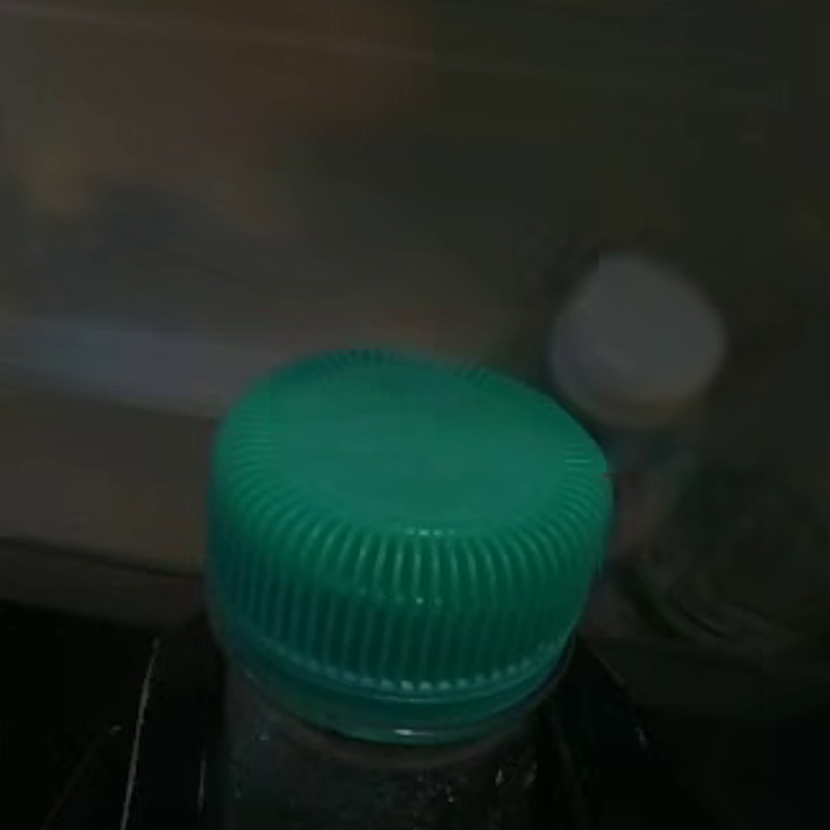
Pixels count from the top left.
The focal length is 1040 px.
Input: Not the length, the width: how wide is the teal cap seen at x=409, y=515?
Output: about 2.6 cm
Input: How much distance separates the camera from the teal cap seen at x=409, y=515?
Output: about 6.7 cm
